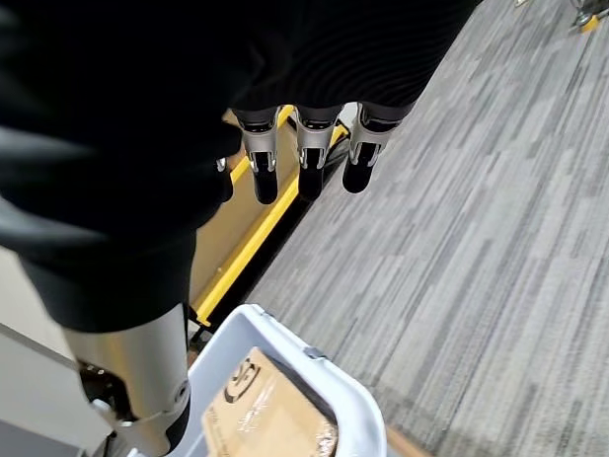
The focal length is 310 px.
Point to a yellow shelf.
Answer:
(243, 234)

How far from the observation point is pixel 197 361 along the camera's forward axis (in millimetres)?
445

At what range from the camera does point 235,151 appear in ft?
0.225

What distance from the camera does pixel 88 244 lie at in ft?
0.175

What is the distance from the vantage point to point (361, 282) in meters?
0.947

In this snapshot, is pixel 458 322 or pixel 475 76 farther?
pixel 475 76

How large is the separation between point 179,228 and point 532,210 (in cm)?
83.5

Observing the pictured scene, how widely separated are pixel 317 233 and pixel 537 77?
0.888 meters

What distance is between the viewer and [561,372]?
0.482 m

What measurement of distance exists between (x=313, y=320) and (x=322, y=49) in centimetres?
98.5

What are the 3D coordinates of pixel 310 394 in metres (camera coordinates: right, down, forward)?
(0.006, 0.157, 0.288)

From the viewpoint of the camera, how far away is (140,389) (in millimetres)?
77

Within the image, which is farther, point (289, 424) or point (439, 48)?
point (289, 424)

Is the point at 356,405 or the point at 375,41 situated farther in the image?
the point at 356,405

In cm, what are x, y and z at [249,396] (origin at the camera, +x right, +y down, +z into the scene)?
(-6.5, 19.7, 35.5)

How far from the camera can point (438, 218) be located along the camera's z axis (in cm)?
89.3

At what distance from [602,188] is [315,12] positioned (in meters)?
0.815

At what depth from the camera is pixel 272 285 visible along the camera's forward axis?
1.364m
